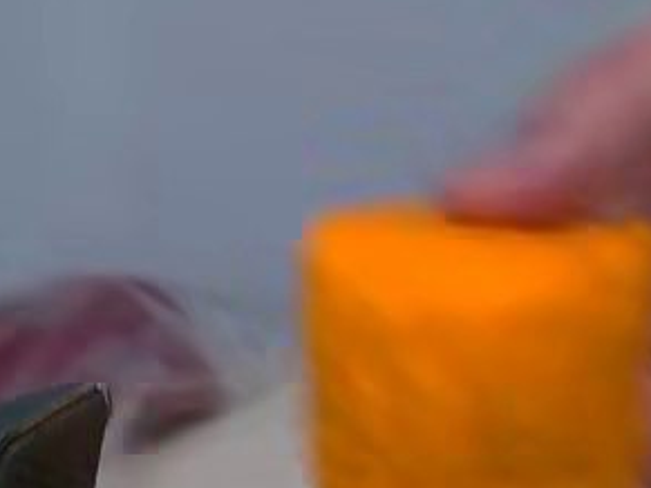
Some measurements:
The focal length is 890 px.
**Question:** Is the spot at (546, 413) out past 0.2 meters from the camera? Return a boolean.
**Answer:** False

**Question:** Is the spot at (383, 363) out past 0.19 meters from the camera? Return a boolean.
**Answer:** False

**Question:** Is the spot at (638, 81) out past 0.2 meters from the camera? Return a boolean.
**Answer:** False

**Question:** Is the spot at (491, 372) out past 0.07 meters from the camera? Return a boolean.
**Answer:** True

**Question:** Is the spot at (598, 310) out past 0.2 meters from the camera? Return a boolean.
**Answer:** False

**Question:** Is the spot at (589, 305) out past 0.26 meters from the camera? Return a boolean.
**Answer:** False

